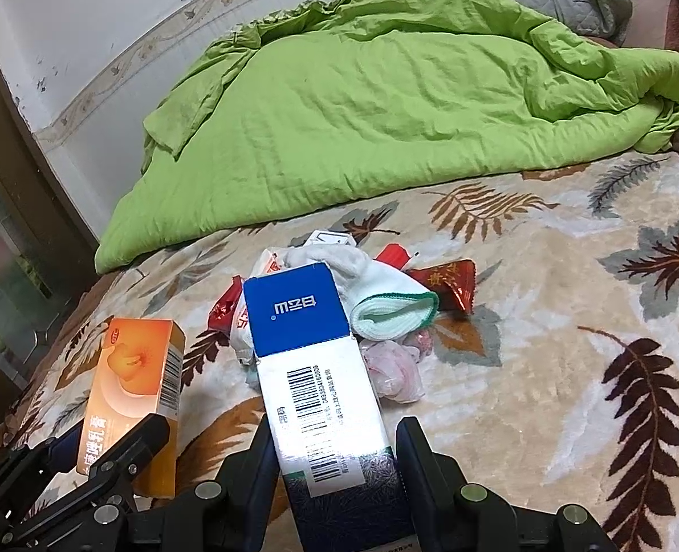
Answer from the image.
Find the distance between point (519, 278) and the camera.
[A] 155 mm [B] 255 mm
B
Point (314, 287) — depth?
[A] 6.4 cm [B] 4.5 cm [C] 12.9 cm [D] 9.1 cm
C
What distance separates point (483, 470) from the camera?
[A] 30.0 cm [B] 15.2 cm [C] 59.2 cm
B
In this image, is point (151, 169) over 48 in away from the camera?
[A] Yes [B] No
B
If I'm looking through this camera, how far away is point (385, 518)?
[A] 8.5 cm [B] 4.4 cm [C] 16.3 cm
A
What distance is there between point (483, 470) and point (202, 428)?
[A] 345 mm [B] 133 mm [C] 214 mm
C
